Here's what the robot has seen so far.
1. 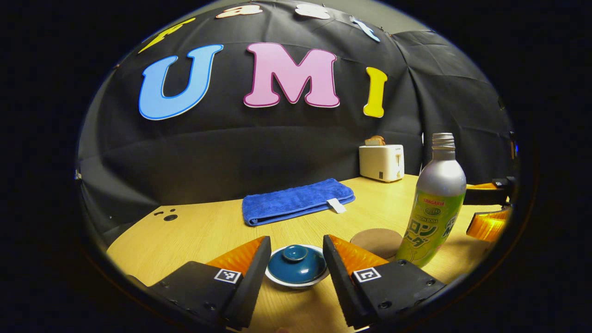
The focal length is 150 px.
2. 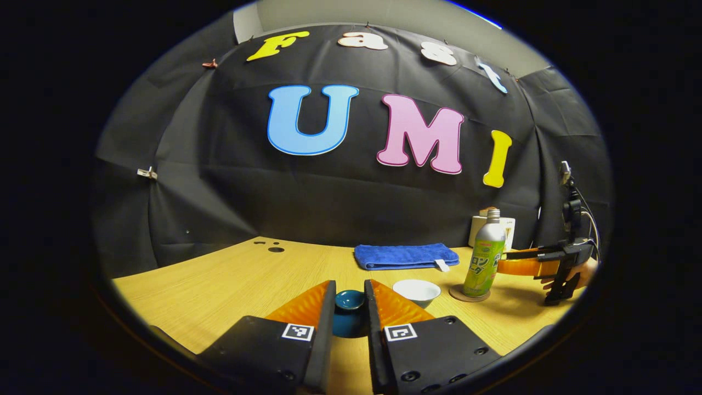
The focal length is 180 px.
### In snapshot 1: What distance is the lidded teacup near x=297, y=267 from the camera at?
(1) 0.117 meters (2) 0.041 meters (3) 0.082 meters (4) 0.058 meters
(1)

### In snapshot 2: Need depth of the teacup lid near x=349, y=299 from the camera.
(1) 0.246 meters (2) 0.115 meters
(2)

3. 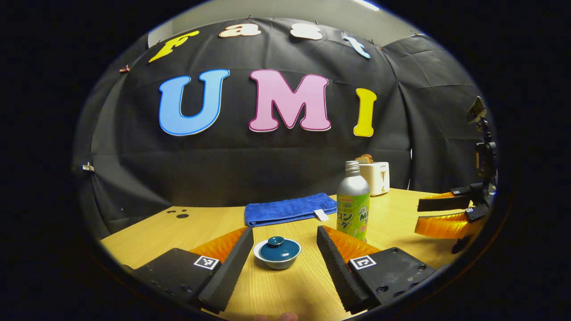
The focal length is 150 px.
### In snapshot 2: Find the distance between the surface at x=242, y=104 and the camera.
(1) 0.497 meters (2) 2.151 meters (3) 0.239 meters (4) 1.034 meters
(1)

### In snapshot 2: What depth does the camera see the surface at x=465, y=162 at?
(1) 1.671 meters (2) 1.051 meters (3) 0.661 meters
(3)

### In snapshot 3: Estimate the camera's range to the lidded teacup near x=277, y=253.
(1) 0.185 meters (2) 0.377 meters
(1)

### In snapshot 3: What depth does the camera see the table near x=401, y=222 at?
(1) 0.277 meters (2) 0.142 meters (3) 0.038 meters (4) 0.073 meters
(1)

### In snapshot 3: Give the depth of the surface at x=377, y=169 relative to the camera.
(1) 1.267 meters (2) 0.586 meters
(2)

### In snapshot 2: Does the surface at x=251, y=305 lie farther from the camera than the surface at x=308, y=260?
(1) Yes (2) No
(2)

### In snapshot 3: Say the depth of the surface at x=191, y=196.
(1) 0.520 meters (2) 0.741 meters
(1)

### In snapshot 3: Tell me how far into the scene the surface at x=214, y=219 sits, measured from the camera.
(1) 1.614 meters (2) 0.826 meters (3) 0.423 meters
(3)

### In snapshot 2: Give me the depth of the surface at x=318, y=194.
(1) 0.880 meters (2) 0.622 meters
(2)

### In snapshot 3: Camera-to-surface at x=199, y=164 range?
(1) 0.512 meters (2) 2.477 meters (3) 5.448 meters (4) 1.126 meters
(1)

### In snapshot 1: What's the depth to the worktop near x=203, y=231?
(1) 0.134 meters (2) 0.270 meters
(2)

